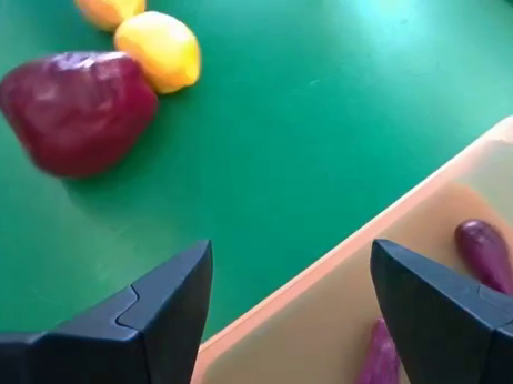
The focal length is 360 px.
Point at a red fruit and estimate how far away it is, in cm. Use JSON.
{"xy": [77, 99], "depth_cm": 20.6}
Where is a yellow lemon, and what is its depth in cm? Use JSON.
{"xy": [156, 39], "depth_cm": 24.5}
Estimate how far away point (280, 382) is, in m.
0.213
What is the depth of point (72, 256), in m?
0.233
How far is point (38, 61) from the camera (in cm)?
21.7
